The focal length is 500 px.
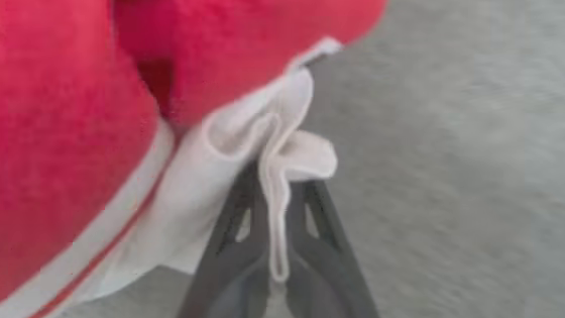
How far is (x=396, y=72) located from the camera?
0.117 meters

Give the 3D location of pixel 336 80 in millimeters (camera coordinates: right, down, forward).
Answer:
(13, -18, 117)

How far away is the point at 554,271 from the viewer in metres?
0.120

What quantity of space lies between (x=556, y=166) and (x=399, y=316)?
0.050m

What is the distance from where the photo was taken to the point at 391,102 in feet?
0.384

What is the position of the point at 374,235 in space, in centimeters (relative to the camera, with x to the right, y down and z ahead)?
(2.1, 1.7, 11.9)

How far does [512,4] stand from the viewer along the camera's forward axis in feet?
0.384

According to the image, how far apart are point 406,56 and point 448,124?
0.019m

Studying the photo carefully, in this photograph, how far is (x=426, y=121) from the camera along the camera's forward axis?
11.7cm

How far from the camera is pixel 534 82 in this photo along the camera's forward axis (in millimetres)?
117

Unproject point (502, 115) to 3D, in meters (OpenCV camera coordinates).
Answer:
(0.051, -0.010, 0.118)

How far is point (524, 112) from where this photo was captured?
118 mm

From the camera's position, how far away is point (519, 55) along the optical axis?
0.385 feet

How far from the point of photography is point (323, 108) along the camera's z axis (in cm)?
11.7
